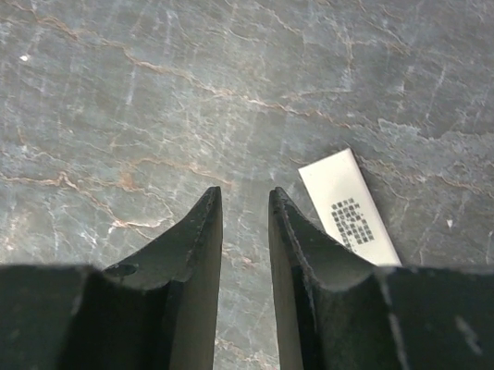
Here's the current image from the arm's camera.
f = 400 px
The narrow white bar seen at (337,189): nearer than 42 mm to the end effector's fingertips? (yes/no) no
